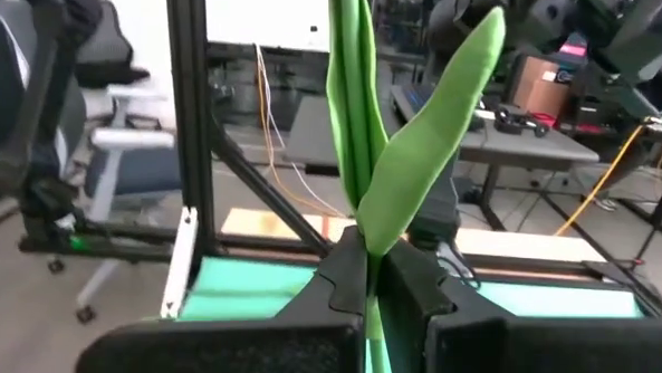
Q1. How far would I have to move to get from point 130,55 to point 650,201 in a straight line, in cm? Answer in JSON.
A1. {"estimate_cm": 466.3}

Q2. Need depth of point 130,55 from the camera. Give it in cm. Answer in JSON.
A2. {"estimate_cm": 315.0}

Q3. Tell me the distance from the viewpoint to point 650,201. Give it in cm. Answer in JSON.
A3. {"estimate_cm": 298.8}

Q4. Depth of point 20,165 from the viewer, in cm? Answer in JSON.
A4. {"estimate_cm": 52.0}

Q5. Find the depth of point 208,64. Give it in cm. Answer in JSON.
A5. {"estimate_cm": 46.3}

